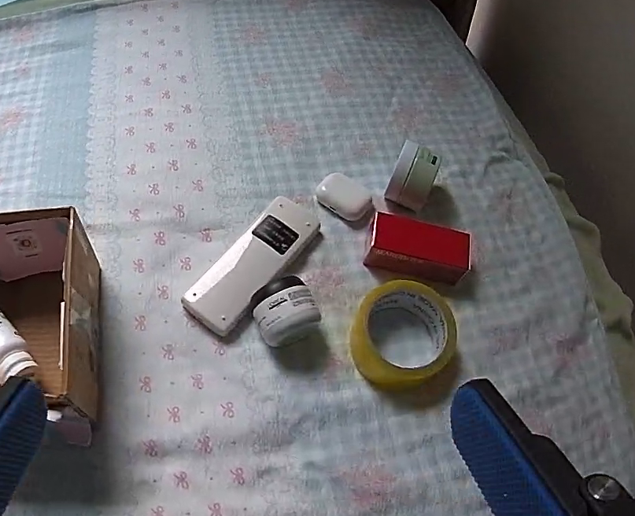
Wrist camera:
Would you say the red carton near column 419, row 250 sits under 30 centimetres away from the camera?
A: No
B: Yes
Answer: A: No
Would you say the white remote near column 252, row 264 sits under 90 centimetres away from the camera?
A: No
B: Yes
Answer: B: Yes
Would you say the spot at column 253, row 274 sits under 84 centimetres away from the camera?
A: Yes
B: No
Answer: A: Yes
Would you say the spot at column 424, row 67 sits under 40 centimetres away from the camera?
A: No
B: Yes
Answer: A: No
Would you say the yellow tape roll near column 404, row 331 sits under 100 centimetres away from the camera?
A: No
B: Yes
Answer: B: Yes
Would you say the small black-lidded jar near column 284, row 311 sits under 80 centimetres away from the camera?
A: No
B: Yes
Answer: B: Yes
